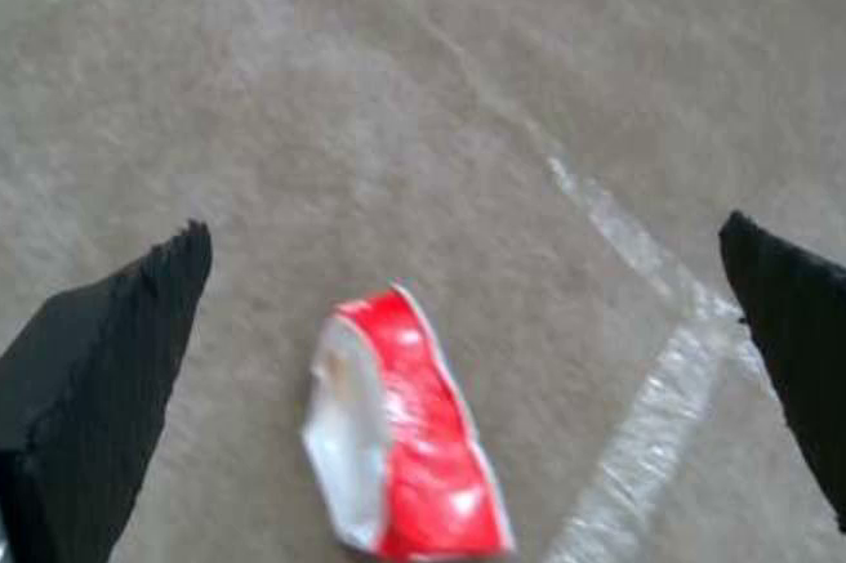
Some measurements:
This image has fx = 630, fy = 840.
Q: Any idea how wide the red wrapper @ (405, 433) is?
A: Roughly 10.4cm
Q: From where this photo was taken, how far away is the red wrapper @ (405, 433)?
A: Roughly 35.7cm
